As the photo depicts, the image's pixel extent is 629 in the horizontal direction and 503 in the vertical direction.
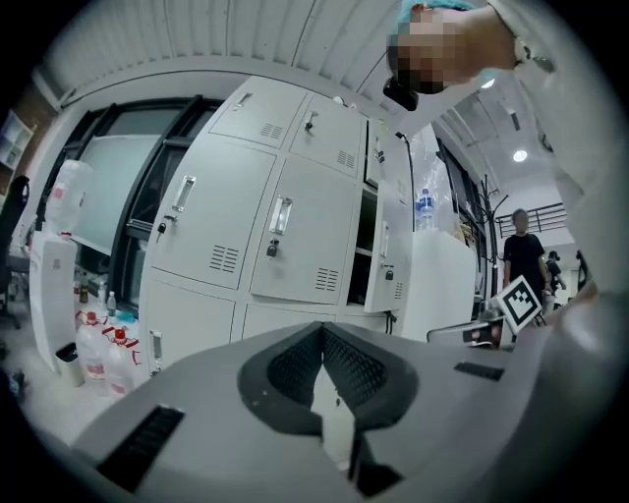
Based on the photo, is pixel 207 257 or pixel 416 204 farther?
pixel 416 204

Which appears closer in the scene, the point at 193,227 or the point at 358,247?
the point at 193,227

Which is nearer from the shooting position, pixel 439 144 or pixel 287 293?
pixel 287 293

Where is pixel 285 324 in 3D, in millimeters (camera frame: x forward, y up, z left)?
(376, -201, 85)

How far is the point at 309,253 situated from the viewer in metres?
0.413

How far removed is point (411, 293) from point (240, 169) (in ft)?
2.463

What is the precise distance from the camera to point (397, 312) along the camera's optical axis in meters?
0.508

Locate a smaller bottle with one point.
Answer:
(425, 208)

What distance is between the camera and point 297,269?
0.395 m

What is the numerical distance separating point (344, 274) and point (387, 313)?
230mm

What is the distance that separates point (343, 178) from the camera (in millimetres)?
486

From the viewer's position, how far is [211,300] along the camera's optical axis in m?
0.322

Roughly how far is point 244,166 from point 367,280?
573 mm

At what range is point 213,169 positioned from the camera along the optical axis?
0.349 metres

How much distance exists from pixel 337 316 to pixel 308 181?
16.88 inches

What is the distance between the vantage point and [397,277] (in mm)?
487

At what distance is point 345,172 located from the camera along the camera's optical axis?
49.2 cm

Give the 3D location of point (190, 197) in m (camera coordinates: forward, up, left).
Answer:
(0.322, 0.146, 0.346)
